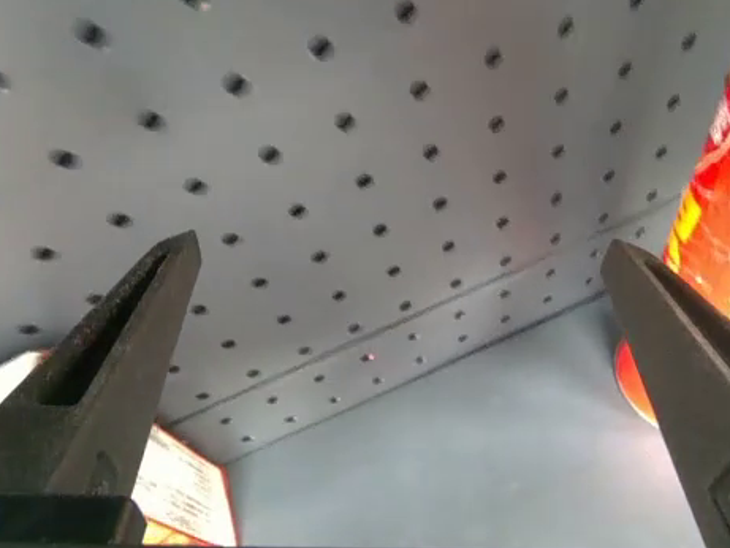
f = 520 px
> In this picture, how far from the camera is the point at <676, 350> (millimetres)? Just the number.
96
> In this picture, how far from the camera is the point at <418, 468> (millimetres)? Just the number.
253
> In this picture, how far from the camera is the point at <11, 209> (millimetres)? Just the number.
139
> In this picture, how far from the camera is the point at <10, 209> (millimetres)? Just the number.
139
> In this picture, how far from the camera is the point at <613, 167> (millimetres)? Just the number.
219
